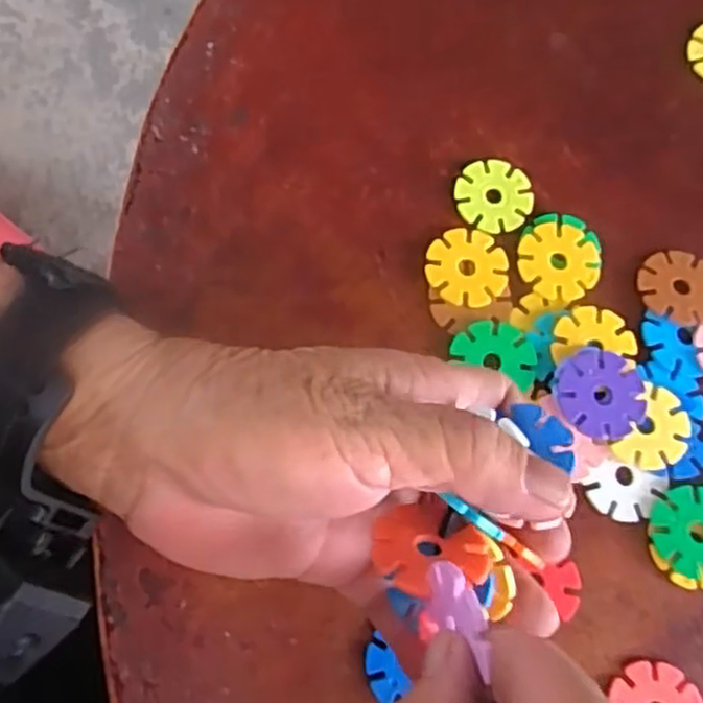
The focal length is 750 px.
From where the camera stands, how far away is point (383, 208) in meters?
0.307

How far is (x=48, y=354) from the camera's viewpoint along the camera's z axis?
7.28 inches

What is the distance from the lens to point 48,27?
0.866m

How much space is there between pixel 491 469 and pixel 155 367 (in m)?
0.087

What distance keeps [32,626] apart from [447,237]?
0.201m

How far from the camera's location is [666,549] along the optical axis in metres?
0.292

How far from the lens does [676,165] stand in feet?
1.069

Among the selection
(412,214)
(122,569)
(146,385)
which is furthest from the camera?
(412,214)

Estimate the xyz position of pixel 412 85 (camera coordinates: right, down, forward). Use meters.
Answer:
(0.024, -0.116, 0.316)

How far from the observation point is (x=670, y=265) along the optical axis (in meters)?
0.312

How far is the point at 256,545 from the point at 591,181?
21.0 cm

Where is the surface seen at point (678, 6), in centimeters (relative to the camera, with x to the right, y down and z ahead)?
(14.3, -15.5, 33.6)

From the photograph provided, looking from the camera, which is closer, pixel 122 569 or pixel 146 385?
pixel 146 385

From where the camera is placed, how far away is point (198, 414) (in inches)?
7.16

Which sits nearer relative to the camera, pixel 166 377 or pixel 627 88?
pixel 166 377

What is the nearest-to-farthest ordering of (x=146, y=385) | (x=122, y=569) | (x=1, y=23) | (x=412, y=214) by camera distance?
(x=146, y=385)
(x=122, y=569)
(x=412, y=214)
(x=1, y=23)

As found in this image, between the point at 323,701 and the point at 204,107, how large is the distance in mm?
232

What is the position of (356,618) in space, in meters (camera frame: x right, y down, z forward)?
(0.000, 0.093, 0.277)

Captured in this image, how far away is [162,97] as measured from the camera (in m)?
0.302

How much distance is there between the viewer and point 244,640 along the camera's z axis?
274 millimetres

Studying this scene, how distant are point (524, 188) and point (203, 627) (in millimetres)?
211

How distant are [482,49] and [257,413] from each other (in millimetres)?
217

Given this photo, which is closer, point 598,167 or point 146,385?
point 146,385
